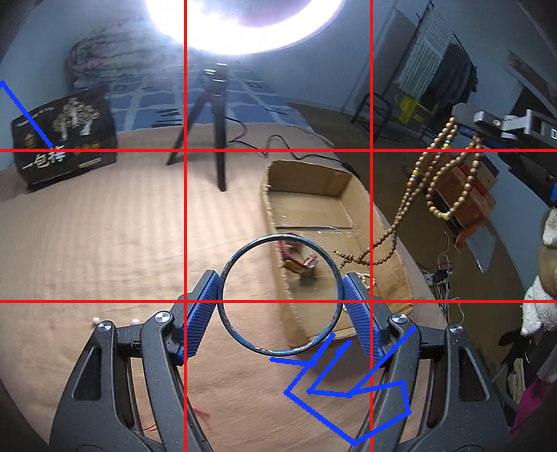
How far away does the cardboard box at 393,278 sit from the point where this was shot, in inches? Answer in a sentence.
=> Relative to the camera, the cardboard box at 393,278 sits at a depth of 10.6 in.
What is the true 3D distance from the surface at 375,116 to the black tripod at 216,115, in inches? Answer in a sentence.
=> Taking depth into account, the surface at 375,116 and the black tripod at 216,115 are 91.3 in apart.
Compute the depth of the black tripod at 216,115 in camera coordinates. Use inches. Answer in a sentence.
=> The camera sees the black tripod at 216,115 at a depth of 11.3 in.
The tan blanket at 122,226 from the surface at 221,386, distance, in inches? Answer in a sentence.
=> The segment joining the tan blanket at 122,226 and the surface at 221,386 has a length of 9.5 in.
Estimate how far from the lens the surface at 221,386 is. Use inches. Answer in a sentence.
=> The image puts the surface at 221,386 at a depth of 6.6 in.
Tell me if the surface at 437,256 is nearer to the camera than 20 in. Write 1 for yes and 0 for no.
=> 0
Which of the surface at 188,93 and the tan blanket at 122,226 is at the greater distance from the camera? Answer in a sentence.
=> Comparing the tan blanket at 122,226 and the surface at 188,93, the more distant object is the surface at 188,93.
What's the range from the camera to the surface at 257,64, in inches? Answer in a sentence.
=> Relative to the camera, the surface at 257,64 sits at a depth of 50.2 in.
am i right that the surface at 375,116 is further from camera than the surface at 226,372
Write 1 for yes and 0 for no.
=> 1
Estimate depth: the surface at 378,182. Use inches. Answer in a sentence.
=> The range from the camera to the surface at 378,182 is 47.3 in.
